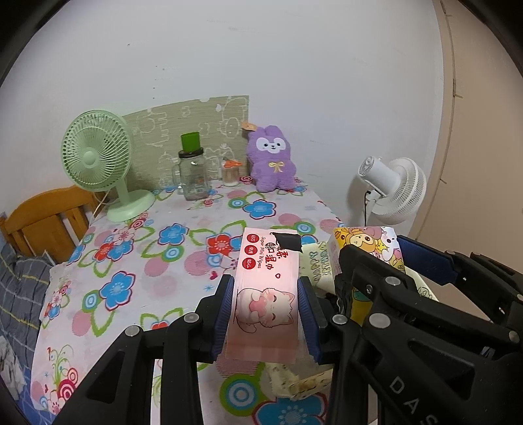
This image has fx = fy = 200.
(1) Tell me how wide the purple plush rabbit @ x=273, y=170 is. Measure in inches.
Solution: 4.7 inches
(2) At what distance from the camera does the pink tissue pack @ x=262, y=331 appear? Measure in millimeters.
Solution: Depth: 102 millimeters.
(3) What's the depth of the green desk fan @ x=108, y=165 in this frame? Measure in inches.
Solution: Close to 13.7 inches.
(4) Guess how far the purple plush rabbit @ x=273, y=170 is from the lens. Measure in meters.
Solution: 0.549 meters or so.
